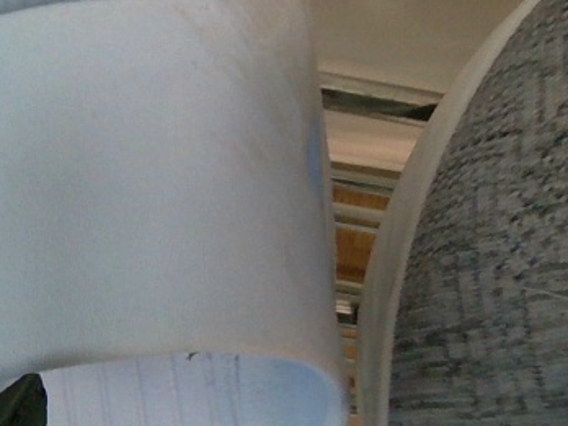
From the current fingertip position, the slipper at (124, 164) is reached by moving 3.3 centimeters to the left, 2.4 centimeters up and 3.6 centimeters forward.
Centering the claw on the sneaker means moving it 3.9 centimeters to the right and 1.1 centimeters up.
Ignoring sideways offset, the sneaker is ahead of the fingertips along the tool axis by 1.7 centimeters.
